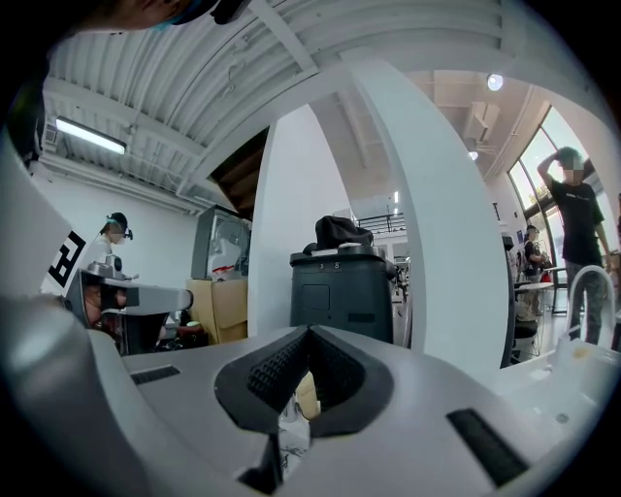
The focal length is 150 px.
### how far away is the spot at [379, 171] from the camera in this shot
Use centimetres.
Roughly 506.8 cm.

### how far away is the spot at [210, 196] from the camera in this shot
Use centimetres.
Roughly 209.4 cm.

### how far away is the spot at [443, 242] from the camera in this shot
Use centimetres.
Roughly 24.9 cm.

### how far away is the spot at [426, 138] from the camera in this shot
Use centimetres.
Roughly 28.1 cm.

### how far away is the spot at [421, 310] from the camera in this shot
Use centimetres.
Roughly 29.0 cm.

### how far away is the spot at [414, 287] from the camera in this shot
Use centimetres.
Roughly 40.0 cm.

